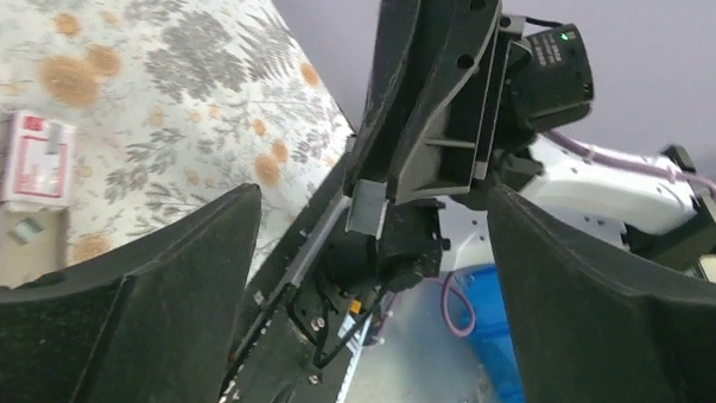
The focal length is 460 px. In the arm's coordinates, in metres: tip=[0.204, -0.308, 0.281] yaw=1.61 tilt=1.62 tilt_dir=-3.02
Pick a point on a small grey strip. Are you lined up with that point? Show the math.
Small grey strip: at (26, 230)
Where the gripper would land if it went straight down: left of the image
Error right in the image ~ -0.016 m (as if seen from straight overhead; perspective puts the point's pixel right of the landing spot)
Error up in the image ~ 0.078 m
Image right, in the arm's axes = (cos(yaw), sin(yaw)) = (cos(1.61), sin(1.61)) = (-0.039, 0.999)
Image up, in the arm's axes = (-sin(yaw), cos(yaw)) = (-0.999, -0.039)
Move = error right * image right + error up * image up = -0.016 * (-0.039, 0.999) + 0.078 * (-0.999, -0.039) = (-0.077, -0.019) m
Target = tip + move = (0.204, -0.308) + (-0.077, -0.019) = (0.127, -0.327) m
Length of the move = sqrt((-0.077)**2 + (-0.019)**2) = 0.079 m
Lined up (within 0.02 m)? 0.079 >= 0.02, so no
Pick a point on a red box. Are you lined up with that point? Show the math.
Red box: at (36, 156)
Where the gripper would land if it went straight down: left of the image
Error right in the image ~ -0.038 m (as if seen from straight overhead; perspective puts the point's pixel right of the landing spot)
Error up in the image ~ 0.121 m
Image right, in the arm's axes = (cos(yaw), sin(yaw)) = (cos(1.61), sin(1.61)) = (-0.039, 0.999)
Image up, in the arm's axes = (-sin(yaw), cos(yaw)) = (-0.999, -0.039)
Move = error right * image right + error up * image up = -0.038 * (-0.039, 0.999) + 0.121 * (-0.999, -0.039) = (-0.119, -0.043) m
Target = tip + move = (0.204, -0.308) + (-0.119, -0.043) = (0.085, -0.351) m
Length of the move = sqrt((-0.119)**2 + (-0.043)**2) = 0.127 m
Lined up (within 0.02 m)? 0.127 >= 0.02, so no
